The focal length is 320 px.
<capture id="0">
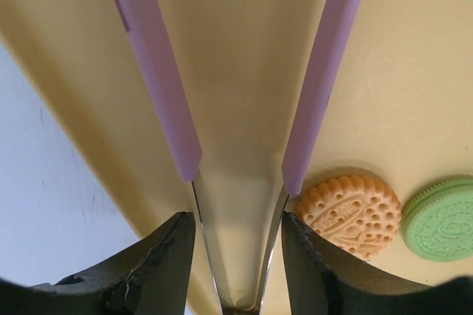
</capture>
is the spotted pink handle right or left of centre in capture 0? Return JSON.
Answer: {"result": "right"}
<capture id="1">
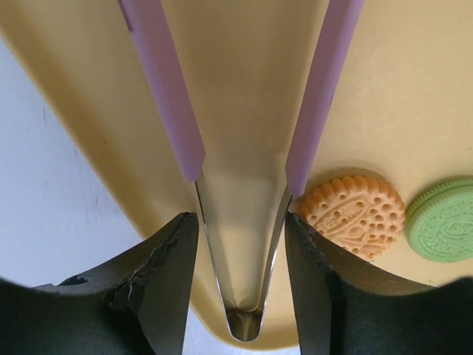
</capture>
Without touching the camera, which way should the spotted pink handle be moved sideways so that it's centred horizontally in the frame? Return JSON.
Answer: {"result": "left"}
